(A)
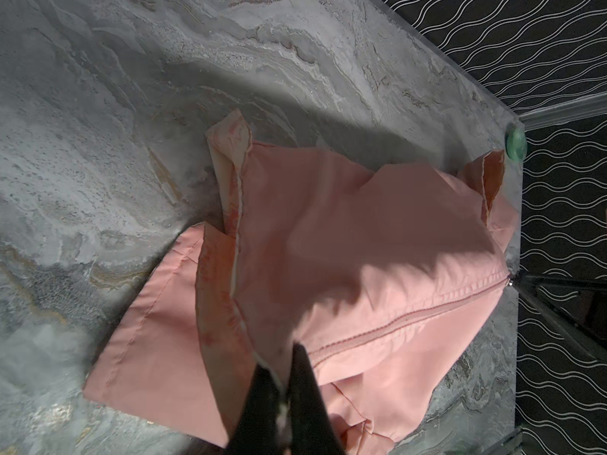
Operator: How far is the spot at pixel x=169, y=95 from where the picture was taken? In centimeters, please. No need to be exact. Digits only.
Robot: 22
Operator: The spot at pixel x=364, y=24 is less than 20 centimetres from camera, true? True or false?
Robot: false
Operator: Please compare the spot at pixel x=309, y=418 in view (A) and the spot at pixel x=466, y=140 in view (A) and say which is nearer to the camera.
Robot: spot at pixel x=309, y=418 in view (A)
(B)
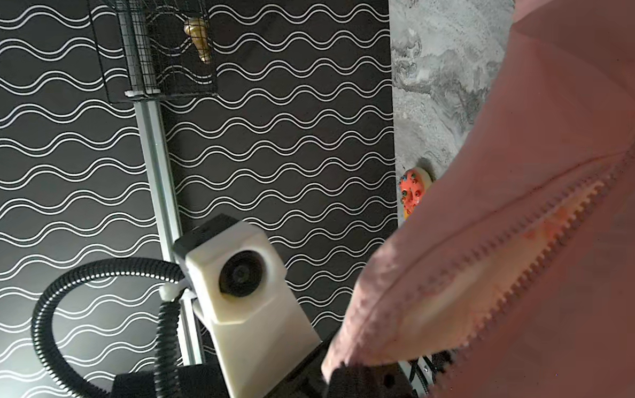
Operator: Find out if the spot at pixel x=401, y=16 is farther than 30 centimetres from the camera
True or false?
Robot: true
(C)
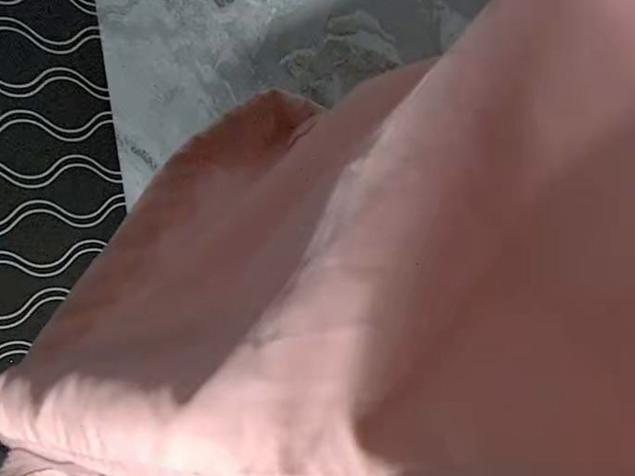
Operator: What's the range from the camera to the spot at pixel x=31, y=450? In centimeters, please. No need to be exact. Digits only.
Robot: 28
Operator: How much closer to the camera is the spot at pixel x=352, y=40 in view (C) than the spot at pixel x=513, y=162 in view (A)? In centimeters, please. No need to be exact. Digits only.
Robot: 31
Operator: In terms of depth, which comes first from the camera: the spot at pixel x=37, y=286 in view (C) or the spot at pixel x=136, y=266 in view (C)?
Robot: spot at pixel x=136, y=266 in view (C)
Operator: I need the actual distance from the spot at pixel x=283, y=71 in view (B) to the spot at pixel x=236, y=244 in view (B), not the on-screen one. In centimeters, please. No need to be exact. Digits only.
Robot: 51
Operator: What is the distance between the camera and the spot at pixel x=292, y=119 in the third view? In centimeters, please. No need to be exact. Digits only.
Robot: 35
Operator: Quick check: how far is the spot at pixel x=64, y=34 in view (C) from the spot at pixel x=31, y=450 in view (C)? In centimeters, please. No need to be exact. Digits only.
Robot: 53
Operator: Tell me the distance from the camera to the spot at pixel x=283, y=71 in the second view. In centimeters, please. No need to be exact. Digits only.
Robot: 61
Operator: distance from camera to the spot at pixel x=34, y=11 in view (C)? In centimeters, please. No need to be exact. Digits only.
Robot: 71
